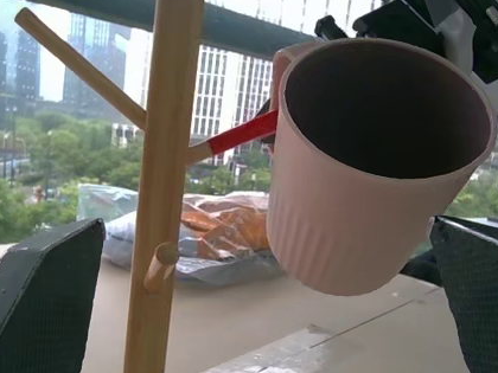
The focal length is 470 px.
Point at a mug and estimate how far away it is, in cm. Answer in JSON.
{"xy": [369, 191], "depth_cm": 15.6}
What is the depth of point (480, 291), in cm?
8.2
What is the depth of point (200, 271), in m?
0.52
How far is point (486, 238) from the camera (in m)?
0.08
